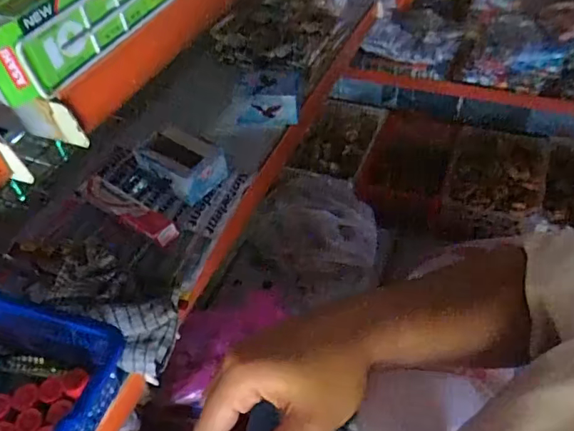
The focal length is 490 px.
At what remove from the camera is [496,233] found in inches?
56.86

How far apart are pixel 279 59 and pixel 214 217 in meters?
0.357

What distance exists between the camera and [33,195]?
0.708 m

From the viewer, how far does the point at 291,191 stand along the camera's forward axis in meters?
1.466

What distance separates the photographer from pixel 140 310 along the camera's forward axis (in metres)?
0.509

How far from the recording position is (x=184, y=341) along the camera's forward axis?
1.188 meters

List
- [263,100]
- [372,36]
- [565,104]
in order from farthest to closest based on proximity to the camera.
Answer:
1. [372,36]
2. [565,104]
3. [263,100]

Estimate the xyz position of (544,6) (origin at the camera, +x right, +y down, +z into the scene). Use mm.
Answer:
(594, -483, 1127)

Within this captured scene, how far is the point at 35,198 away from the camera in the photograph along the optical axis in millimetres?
706

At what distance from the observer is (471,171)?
1.513 m

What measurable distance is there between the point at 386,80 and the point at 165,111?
2.137ft

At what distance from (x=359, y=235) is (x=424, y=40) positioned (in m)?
0.543

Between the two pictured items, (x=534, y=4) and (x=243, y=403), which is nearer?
(x=243, y=403)

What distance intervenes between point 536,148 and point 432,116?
39.0cm

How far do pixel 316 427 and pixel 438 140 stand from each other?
1517 mm

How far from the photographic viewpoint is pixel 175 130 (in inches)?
31.29

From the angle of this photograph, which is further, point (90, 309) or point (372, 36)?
point (372, 36)

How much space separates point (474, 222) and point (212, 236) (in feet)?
3.406

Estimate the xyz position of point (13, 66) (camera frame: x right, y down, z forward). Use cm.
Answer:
(-18.6, -10.2, 32.9)

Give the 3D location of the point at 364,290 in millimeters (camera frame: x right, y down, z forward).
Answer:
(219, 212, 1387)

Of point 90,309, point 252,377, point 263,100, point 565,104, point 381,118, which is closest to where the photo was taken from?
point 252,377

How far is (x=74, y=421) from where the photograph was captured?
45.3 centimetres

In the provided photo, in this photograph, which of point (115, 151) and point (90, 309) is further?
point (115, 151)
